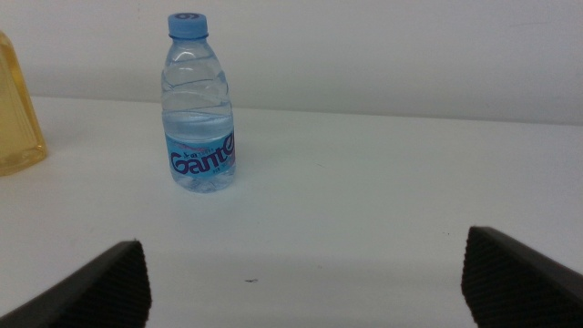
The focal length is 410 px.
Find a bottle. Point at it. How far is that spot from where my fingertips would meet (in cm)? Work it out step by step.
Where the fingertips would meet: pixel (310, 277), depth ≈ 11.9 cm
Bottle: pixel (197, 110), depth ≈ 36.6 cm
Forward = object depth − fingertip depth = 36.6 − 11.9 = 24.7 cm
Right of the fingertips ≈ -8.5 cm
Down from the fingertips ≈ -8.1 cm
Straight-line distance = √(forward² + right² + down²) = √(24.7² + (-8.5)² + (-8.1)²) = 27.3 cm
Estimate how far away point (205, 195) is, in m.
0.41
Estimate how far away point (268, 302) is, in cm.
30.4
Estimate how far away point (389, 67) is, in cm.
61.4
